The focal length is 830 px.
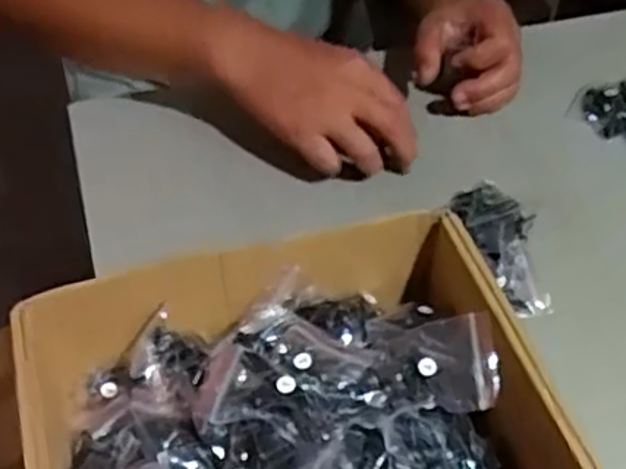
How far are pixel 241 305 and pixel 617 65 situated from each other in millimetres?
474

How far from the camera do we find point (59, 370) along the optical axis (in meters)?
0.554

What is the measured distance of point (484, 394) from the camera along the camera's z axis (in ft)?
1.585

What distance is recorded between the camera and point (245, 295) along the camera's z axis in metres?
0.552

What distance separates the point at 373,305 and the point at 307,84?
7.99 inches

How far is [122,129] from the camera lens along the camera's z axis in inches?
30.98

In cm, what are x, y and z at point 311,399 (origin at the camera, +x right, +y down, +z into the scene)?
(-0.1, 9.3, 45.8)

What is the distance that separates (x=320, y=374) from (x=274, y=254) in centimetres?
9.4

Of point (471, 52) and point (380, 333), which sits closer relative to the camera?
point (380, 333)

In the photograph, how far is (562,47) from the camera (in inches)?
32.66

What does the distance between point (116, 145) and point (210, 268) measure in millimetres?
324

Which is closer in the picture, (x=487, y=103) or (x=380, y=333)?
(x=380, y=333)

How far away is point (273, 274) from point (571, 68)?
0.422 metres

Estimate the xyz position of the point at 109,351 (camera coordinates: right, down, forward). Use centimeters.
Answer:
(-14.0, 8.0, 55.8)

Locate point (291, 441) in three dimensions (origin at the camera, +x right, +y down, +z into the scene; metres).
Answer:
(-0.012, 0.116, 0.453)

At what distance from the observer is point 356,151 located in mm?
660

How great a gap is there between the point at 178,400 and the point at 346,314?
122mm

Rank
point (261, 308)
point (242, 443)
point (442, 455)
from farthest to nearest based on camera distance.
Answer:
point (261, 308) > point (442, 455) > point (242, 443)

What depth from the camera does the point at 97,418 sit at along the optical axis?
1.729 ft

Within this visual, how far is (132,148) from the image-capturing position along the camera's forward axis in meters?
0.814

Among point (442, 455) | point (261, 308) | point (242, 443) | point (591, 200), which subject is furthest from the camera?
point (591, 200)

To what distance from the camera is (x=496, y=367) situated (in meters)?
0.484
